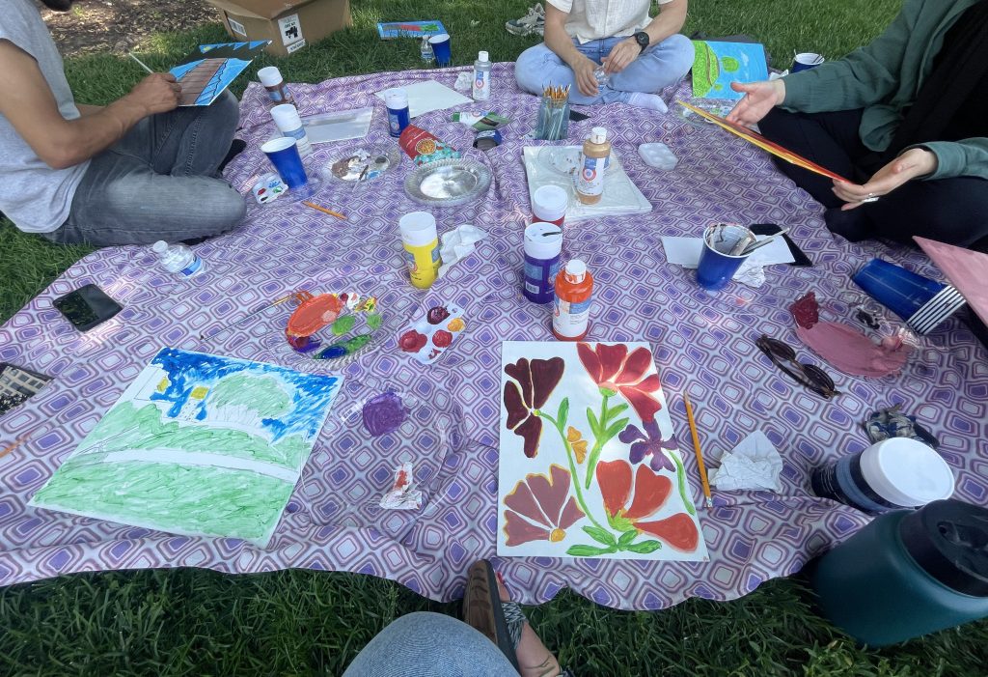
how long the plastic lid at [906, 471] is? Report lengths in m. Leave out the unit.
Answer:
0.105
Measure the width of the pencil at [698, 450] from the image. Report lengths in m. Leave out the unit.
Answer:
0.008
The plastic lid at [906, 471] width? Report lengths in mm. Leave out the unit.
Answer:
73
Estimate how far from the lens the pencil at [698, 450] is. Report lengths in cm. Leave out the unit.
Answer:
76.2
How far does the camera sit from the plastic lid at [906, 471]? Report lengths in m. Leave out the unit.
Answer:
0.613
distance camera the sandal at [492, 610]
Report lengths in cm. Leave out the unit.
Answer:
60.7
